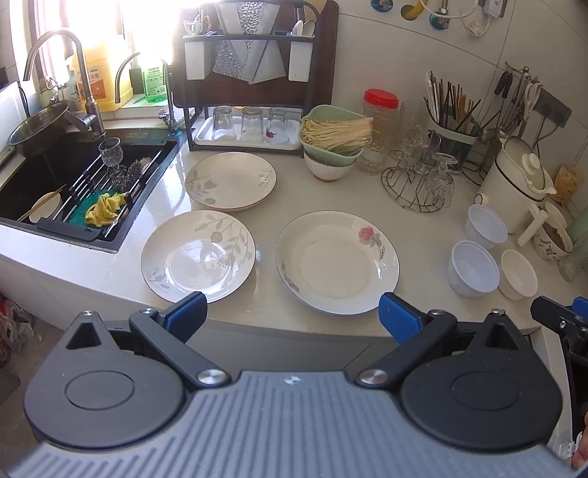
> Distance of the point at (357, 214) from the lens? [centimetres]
54.6 cm
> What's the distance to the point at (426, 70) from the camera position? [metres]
0.588 m
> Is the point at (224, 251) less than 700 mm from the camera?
yep
